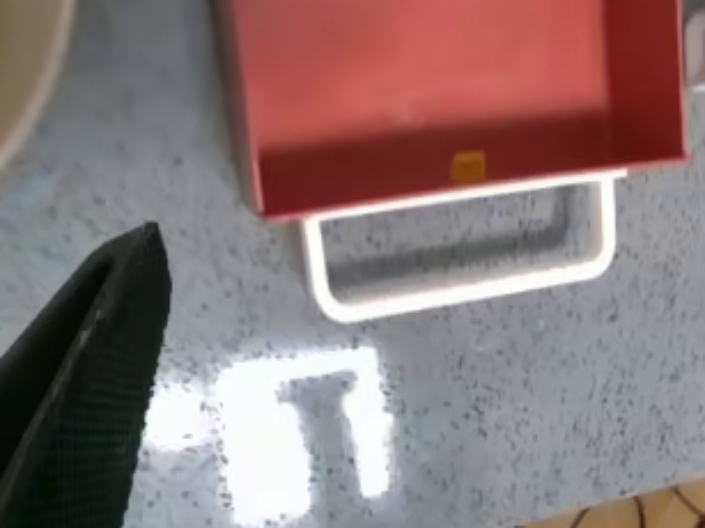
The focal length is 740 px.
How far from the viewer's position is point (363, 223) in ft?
1.186

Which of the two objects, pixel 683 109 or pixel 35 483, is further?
pixel 683 109

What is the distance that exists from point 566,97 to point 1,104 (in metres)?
0.260

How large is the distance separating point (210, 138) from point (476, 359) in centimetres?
17.3

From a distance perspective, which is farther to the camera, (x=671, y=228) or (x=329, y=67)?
(x=671, y=228)

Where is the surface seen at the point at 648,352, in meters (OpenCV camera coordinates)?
(0.167, 0.050, 0.410)

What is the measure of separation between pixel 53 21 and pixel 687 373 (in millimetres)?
367

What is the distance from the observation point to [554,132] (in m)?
0.377

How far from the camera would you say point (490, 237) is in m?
0.378

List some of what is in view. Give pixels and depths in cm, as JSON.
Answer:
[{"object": "drawer", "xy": [446, 5], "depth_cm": 35.6}]

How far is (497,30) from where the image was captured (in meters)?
0.363

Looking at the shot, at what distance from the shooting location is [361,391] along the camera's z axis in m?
0.372

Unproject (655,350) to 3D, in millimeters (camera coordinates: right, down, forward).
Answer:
(172, 49, 411)

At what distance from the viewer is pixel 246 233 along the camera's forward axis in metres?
0.348

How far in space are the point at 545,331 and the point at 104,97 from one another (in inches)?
9.68

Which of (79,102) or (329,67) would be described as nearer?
(79,102)

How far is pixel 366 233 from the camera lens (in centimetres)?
36.2

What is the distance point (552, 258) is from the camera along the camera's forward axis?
0.387 m
